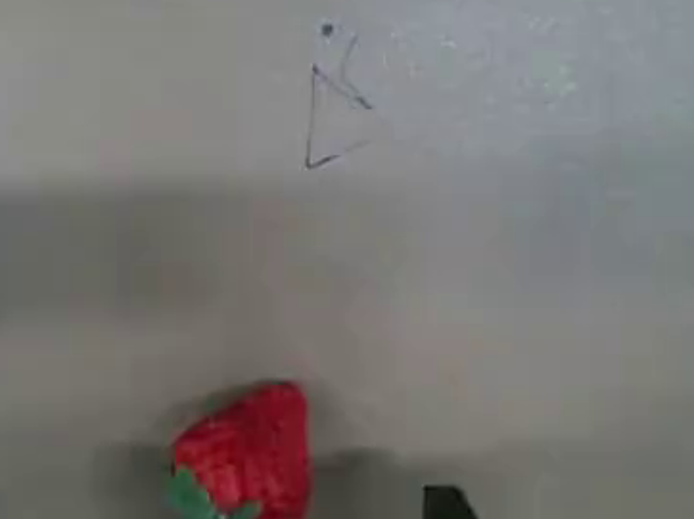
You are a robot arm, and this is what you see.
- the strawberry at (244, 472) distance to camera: 15.2cm
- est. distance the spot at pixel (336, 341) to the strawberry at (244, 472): 3.7cm
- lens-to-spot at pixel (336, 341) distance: 17.2cm
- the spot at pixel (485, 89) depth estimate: 16.6cm
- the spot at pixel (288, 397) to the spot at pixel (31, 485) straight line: 6.6cm
